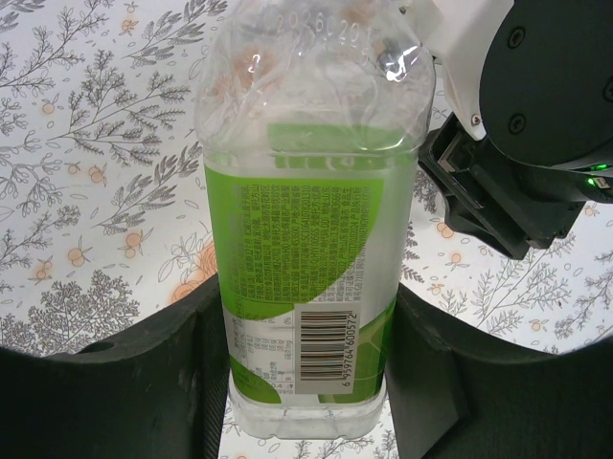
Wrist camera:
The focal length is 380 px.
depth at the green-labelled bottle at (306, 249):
89 mm
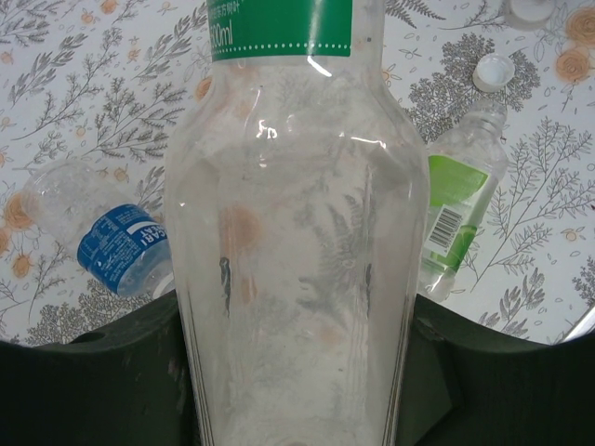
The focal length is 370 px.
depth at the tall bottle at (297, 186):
72 mm
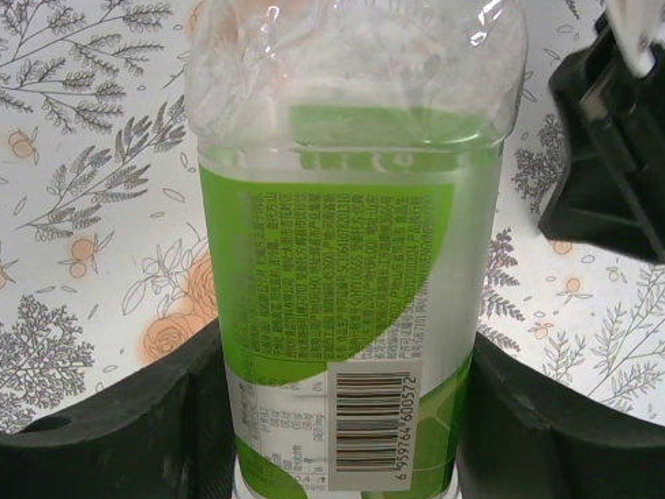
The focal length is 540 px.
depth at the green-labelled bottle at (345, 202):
83 mm
